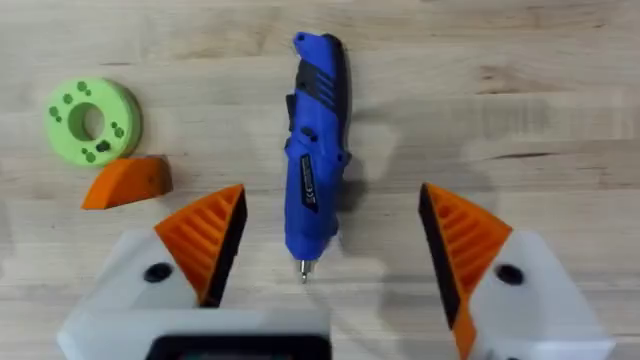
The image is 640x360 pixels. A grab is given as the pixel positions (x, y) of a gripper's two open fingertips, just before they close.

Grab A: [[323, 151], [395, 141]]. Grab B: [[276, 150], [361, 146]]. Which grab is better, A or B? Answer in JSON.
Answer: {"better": "B", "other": "finger_hits_object"}

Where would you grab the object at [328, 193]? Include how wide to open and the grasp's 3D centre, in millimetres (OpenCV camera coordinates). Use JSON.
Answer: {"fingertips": [[277, 148], [361, 148]], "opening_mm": 80, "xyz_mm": [-5, -25, 344]}

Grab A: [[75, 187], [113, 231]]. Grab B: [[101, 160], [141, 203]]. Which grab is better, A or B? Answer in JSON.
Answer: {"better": "B", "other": "slips"}

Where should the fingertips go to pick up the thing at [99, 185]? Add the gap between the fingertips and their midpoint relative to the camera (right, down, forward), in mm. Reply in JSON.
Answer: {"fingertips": [[109, 144], [127, 226]], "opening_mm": 72, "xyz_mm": [-177, 10, 314]}

